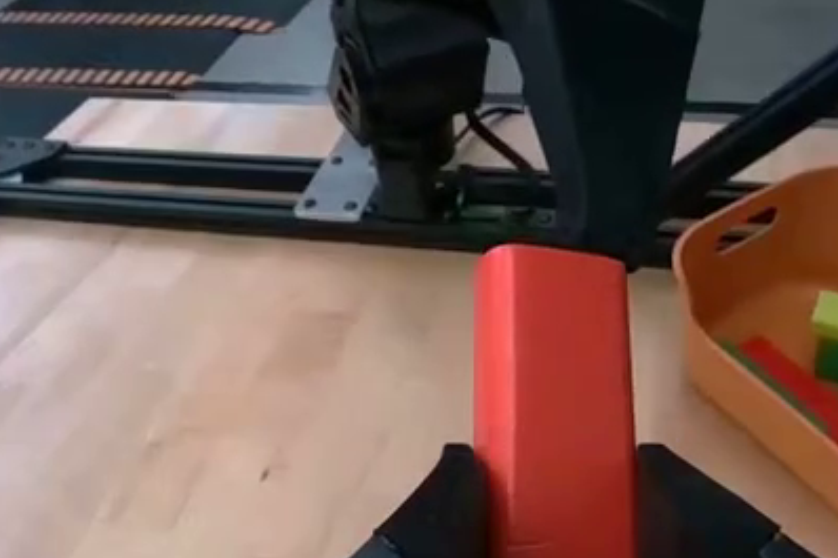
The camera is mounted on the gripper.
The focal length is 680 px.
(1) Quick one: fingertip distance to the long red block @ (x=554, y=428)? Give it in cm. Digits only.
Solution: 1.5
